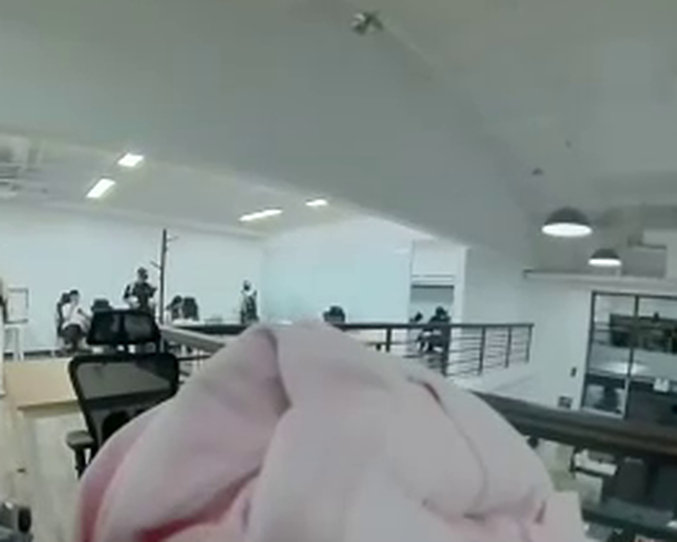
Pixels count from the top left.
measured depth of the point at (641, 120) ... 3.38 m
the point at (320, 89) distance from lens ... 3.19 m
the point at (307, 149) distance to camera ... 3.27 m
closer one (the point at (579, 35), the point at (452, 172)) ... the point at (579, 35)
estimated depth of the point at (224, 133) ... 2.82 m
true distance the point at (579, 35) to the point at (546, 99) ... 0.88 m
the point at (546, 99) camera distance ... 3.55 m
